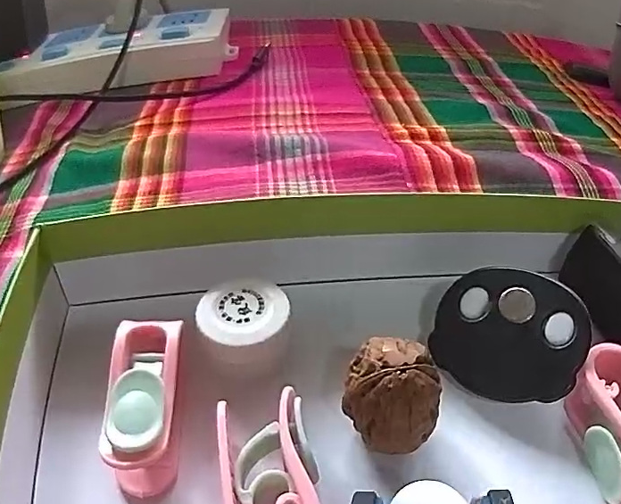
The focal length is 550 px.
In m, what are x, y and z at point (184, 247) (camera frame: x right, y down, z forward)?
(-0.039, -0.002, 0.169)

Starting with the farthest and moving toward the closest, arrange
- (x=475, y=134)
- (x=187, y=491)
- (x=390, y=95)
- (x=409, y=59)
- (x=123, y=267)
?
1. (x=409, y=59)
2. (x=390, y=95)
3. (x=475, y=134)
4. (x=123, y=267)
5. (x=187, y=491)

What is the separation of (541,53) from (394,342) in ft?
1.240

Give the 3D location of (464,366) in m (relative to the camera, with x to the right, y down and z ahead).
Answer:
(0.043, 0.032, 0.148)

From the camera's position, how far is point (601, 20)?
512 mm

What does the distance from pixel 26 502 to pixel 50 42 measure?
0.330 m

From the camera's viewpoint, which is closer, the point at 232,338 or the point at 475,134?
the point at 232,338

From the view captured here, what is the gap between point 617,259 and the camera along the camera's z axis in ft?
0.517

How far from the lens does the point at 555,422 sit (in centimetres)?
14.2

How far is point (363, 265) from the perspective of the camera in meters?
0.180

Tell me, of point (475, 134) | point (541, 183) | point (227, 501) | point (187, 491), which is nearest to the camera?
point (227, 501)

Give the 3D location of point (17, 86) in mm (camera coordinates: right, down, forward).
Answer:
(-192, -115, 311)

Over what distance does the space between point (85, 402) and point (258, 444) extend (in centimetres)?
6.1

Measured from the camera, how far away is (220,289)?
0.516 ft

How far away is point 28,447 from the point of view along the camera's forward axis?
0.130m

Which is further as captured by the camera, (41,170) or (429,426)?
(41,170)

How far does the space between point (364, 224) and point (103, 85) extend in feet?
0.671

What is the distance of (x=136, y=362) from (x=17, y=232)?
11.9 centimetres

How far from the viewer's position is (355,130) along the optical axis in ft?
0.901

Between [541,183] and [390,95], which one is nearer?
[541,183]

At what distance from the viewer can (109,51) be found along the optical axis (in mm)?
315

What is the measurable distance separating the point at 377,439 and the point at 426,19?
1.599 feet

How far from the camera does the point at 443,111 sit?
299 millimetres
